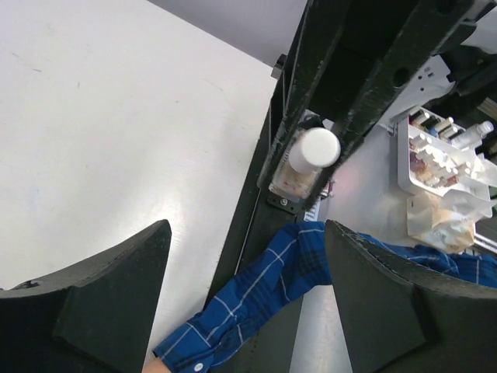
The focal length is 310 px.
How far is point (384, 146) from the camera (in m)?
0.78
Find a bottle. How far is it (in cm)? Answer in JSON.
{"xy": [477, 131], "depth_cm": 78.0}
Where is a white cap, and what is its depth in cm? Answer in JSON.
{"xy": [314, 151], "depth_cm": 12.6}
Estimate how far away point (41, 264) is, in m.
0.42
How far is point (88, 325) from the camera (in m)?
0.08
